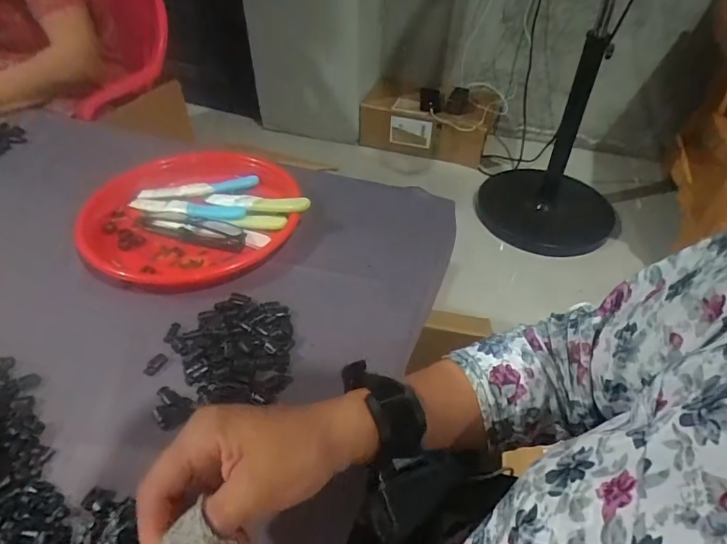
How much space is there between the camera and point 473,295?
1.47m

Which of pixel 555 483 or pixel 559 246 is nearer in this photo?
pixel 555 483

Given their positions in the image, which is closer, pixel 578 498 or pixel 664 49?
pixel 578 498

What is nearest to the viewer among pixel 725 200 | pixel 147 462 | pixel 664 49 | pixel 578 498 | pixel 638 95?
pixel 578 498

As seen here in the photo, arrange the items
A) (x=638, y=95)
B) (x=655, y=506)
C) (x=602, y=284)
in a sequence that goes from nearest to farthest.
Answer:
(x=655, y=506)
(x=602, y=284)
(x=638, y=95)

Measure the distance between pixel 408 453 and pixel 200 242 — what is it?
0.36 m

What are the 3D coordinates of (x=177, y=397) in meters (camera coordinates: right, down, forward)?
(-0.161, 0.109, 0.387)

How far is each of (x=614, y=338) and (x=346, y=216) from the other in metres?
0.39

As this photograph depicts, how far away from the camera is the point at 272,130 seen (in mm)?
1974

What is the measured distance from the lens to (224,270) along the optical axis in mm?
514

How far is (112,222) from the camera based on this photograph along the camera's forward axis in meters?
0.56

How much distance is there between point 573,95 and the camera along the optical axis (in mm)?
1293

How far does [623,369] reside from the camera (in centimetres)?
27.7

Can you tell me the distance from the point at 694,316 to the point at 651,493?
0.10 meters

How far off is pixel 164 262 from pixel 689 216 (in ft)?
5.00

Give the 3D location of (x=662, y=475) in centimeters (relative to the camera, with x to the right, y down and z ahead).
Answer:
(12.2, 8.3, 18.3)

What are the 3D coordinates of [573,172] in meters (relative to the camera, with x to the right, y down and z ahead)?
(0.930, -0.441, 1.975)

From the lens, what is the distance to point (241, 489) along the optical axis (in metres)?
0.23

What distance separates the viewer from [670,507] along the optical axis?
17.3cm

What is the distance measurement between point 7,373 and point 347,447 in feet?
1.11

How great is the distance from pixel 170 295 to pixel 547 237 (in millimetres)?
1303

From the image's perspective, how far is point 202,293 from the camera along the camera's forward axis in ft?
1.58

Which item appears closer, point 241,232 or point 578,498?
point 578,498
